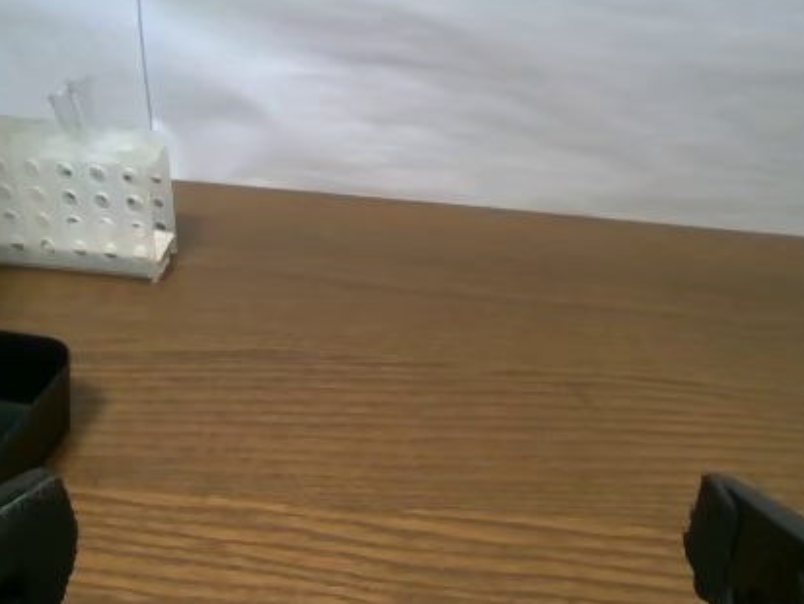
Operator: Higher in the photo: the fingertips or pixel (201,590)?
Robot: The fingertips are higher in the photo.
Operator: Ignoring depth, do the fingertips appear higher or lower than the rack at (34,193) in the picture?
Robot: The fingertips are lower in the picture.
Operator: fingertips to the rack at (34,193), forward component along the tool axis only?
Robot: That'd be 34.3 cm.
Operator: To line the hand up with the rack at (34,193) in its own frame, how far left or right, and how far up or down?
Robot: It's 24.1 cm left and 5.8 cm down.
